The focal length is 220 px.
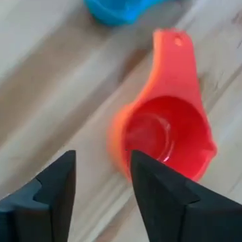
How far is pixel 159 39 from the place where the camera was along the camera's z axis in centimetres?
20.1

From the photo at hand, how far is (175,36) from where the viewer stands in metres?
0.206

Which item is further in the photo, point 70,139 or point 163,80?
point 70,139

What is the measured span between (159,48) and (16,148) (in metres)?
0.160

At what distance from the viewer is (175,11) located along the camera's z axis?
255 mm

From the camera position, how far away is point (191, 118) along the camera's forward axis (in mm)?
203

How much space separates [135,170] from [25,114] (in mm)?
144

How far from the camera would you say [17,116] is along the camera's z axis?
0.646ft

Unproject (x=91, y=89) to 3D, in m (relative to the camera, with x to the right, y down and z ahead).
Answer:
(-0.030, -0.033, 0.222)

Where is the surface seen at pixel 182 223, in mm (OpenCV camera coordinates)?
(17, 29, 65)

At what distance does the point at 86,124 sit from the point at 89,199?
76 mm

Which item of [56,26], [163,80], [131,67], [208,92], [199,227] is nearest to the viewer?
[199,227]

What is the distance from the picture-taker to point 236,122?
27.8cm

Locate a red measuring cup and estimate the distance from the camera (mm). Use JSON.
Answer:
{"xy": [165, 137], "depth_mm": 227}

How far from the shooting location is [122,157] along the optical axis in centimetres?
17.7

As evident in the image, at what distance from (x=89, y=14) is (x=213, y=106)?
171 mm

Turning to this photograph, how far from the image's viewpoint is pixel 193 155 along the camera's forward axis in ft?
0.684

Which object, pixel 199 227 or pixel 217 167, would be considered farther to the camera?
pixel 217 167
